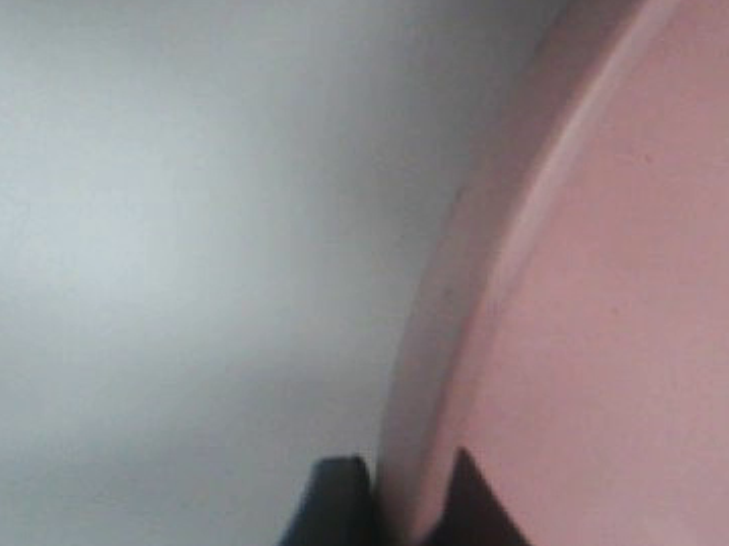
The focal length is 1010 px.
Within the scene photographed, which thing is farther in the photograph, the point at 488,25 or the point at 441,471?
the point at 488,25

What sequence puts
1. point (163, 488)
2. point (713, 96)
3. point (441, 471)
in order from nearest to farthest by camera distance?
point (441, 471)
point (713, 96)
point (163, 488)

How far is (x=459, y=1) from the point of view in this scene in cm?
21.2

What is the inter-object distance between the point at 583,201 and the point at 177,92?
0.311ft

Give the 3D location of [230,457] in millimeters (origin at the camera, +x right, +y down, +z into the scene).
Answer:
(-27, 37, 206)

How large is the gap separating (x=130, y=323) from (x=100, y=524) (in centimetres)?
3.9

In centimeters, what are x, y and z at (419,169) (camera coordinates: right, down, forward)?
(1.2, -2.2, 21.4)

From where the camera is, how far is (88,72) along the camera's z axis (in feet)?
0.589

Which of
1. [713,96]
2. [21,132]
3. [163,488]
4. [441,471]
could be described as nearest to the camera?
[441,471]

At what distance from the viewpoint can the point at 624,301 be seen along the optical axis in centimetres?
12.6

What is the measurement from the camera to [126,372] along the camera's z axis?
19.2 cm

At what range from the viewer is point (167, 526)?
0.202 meters

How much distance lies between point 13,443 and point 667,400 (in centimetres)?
11.6

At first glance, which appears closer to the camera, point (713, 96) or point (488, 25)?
point (713, 96)

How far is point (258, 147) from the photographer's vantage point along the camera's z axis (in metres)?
0.196

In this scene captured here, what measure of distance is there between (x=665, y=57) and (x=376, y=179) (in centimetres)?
10.0

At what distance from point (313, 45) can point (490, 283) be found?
11.9 centimetres

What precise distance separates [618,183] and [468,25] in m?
0.103

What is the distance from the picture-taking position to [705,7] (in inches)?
4.48

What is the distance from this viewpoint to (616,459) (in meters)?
0.132

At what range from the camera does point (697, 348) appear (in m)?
0.133

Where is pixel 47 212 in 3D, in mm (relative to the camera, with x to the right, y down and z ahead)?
(-56, -11, 180)

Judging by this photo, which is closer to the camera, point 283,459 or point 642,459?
point 642,459
